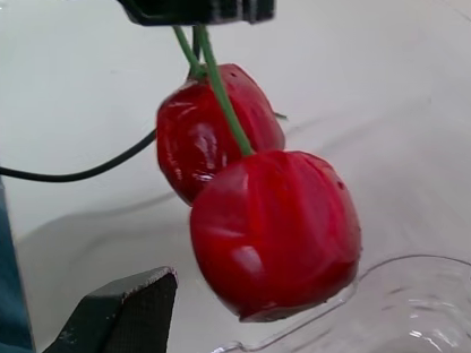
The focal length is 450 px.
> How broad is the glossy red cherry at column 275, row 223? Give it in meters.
About 0.027 meters.
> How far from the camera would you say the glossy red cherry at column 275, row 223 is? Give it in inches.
Roughly 2.7 inches from the viewpoint.
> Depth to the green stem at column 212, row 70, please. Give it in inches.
3.3 inches or so.
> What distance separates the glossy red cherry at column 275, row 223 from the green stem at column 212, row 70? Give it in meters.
Just about 0.035 meters.
